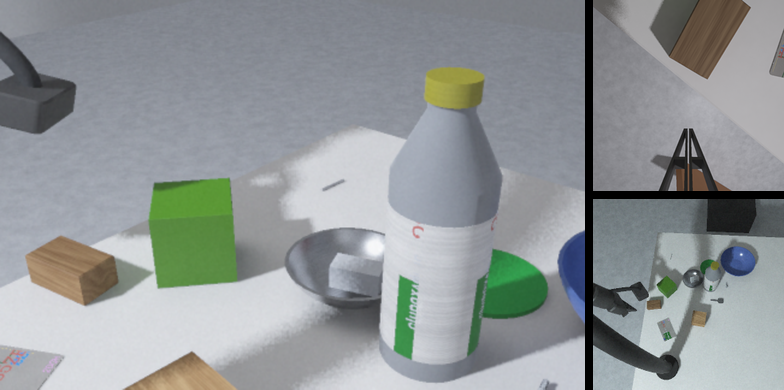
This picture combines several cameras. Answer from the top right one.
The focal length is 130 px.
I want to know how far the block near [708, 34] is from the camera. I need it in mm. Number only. 91
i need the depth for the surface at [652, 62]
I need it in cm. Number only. 94.3
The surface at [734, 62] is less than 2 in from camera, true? No
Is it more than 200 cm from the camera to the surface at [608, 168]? No
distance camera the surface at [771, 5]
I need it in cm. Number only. 11.5
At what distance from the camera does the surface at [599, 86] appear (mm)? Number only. 941
